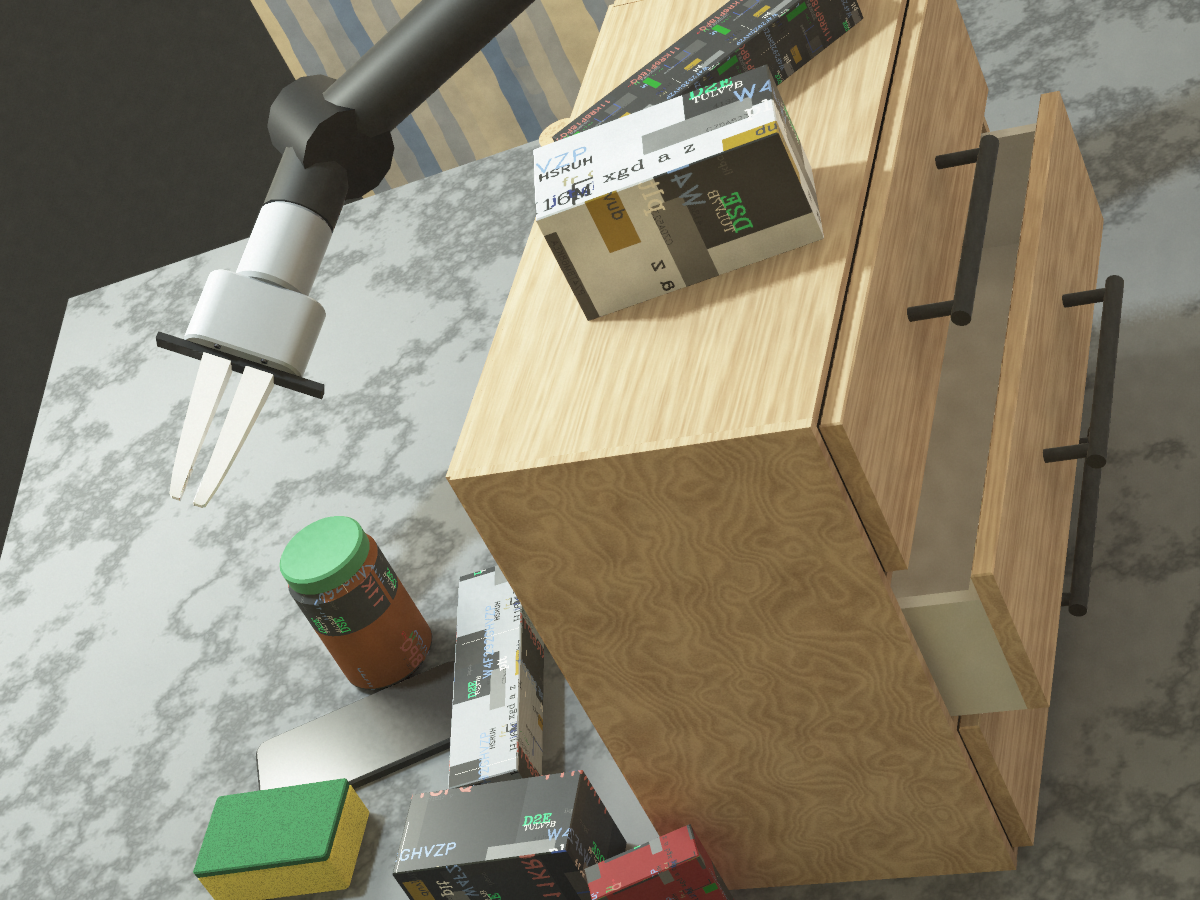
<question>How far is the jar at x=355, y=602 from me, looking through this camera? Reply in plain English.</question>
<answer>Maybe 1.74 metres.</answer>
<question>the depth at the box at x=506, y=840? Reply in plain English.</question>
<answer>Estimated at 1.54 metres.</answer>
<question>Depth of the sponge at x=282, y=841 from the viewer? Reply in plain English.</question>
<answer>Looks like 1.67 metres.</answer>
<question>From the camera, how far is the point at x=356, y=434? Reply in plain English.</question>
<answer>2.03 metres or so.</answer>
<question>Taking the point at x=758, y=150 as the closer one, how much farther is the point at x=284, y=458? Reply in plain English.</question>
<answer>Depth difference is 0.72 metres.</answer>
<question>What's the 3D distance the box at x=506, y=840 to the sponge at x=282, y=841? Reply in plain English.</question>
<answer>Around 0.20 metres.</answer>
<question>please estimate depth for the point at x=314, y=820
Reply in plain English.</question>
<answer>1.67 metres.</answer>
